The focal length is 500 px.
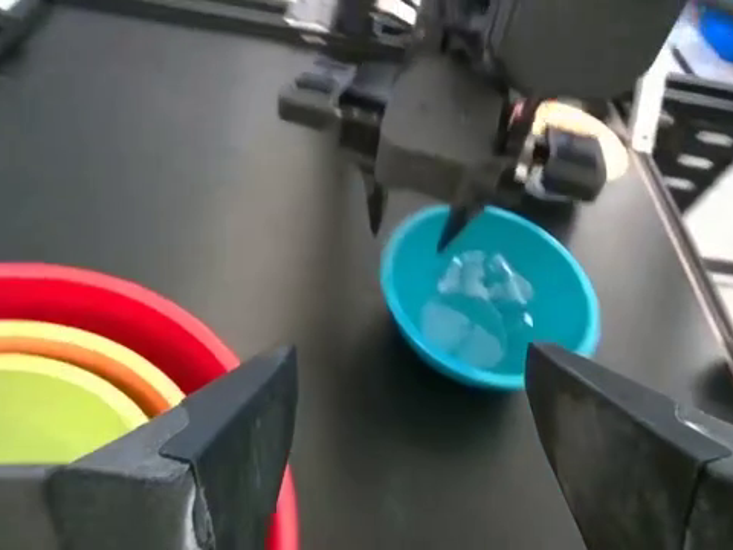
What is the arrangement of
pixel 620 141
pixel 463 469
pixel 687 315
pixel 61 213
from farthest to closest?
1. pixel 620 141
2. pixel 687 315
3. pixel 61 213
4. pixel 463 469

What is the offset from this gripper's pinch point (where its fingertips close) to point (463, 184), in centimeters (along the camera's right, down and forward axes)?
(3.3, -6.1, 11.4)

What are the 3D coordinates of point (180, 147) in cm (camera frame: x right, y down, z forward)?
(-18.0, -12.4, 48.1)

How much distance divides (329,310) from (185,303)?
0.358 feet

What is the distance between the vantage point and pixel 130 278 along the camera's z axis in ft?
1.237

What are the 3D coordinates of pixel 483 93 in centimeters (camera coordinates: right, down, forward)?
(5.0, -7.7, 21.2)

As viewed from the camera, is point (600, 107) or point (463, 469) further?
point (600, 107)

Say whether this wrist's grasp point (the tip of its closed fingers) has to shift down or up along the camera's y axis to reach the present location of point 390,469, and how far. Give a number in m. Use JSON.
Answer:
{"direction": "down", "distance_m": 0.108}

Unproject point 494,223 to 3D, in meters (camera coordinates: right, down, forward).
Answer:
(0.105, -0.042, 0.408)

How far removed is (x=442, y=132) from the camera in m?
0.214

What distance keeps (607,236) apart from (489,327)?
20.9cm

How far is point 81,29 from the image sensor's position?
1.889 ft

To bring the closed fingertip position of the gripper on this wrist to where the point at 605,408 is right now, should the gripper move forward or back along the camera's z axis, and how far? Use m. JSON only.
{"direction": "back", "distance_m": 0.034}

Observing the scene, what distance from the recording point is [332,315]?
392 millimetres

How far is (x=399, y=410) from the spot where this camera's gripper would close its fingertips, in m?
0.254

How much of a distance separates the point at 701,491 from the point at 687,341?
0.465 meters

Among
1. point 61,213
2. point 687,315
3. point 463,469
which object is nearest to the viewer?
point 463,469

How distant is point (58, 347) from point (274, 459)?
18.8 cm

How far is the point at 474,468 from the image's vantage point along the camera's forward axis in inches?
13.16

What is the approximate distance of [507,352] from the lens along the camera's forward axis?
39.3cm

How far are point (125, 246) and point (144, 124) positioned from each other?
16.3 centimetres

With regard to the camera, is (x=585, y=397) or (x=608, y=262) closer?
(x=585, y=397)

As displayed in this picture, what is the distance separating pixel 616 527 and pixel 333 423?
276mm

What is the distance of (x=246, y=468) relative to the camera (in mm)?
74

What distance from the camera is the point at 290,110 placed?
0.264m

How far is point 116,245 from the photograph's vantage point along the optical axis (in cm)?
39.4

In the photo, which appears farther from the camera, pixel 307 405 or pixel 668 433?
pixel 307 405
